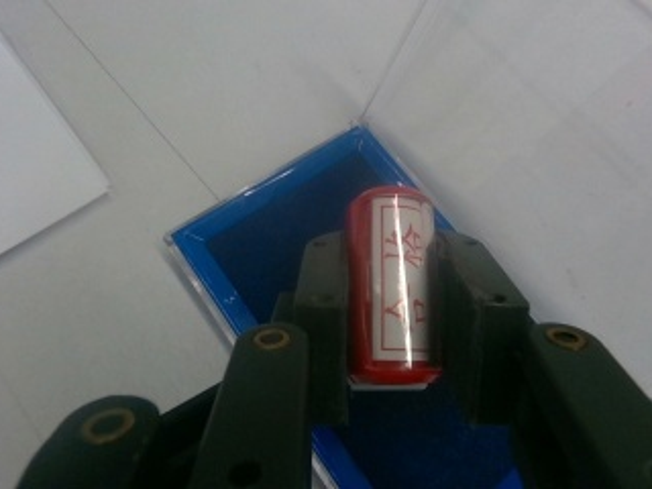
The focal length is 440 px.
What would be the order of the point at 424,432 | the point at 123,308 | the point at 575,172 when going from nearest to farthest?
the point at 424,432
the point at 123,308
the point at 575,172

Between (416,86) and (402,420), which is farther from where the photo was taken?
(416,86)

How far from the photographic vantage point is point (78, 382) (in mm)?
150

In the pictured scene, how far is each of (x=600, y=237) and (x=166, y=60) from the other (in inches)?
7.96

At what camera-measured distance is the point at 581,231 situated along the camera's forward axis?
176mm

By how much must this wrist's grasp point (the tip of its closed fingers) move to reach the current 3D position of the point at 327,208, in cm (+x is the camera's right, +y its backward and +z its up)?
(-1.5, -4.7, 1.9)

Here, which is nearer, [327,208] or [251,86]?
[327,208]

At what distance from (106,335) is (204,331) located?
0.107 feet

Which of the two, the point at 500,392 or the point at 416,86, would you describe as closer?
the point at 500,392

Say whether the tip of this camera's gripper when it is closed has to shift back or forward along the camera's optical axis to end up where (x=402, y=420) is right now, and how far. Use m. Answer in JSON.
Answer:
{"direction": "forward", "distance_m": 0.022}

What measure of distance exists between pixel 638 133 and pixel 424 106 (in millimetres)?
101

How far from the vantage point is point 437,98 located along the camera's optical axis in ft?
0.65

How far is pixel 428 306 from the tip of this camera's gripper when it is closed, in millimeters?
23

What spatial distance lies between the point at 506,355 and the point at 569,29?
0.22m

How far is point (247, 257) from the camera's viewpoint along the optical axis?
0.15 meters

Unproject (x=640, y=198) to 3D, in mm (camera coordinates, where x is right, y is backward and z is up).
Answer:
(136, -183, 20)

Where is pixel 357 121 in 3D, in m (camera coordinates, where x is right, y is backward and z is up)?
(0.014, -0.193, 0.054)

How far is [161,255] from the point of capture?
16.7 centimetres

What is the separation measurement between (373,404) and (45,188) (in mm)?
145

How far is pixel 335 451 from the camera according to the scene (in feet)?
0.42

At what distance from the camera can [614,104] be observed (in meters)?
0.20

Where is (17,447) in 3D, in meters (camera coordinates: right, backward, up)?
(-0.095, -0.142, -0.063)

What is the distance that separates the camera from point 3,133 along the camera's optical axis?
18.2cm

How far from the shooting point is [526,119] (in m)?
0.20

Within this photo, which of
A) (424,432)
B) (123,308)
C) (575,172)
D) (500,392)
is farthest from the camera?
(575,172)

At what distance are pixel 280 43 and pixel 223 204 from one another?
96mm

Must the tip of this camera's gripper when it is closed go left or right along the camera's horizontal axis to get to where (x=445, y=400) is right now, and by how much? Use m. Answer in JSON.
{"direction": "right", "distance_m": 0.022}
